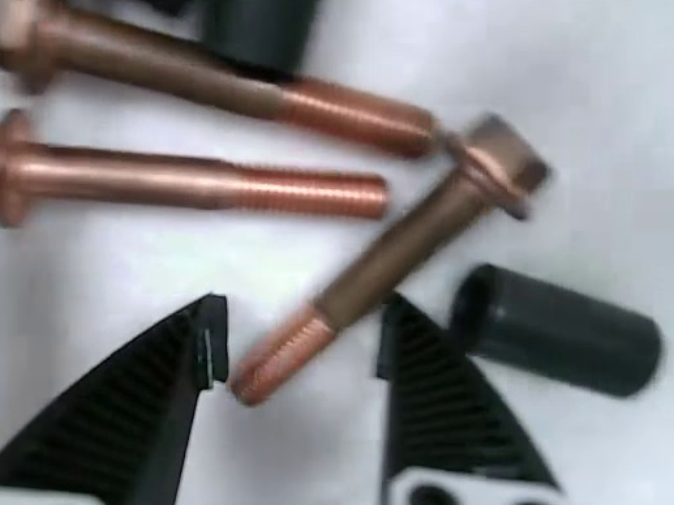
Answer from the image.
<question>What would you say the width of the loose sleeve is?</question>
<answer>1.8 centimeters.</answer>
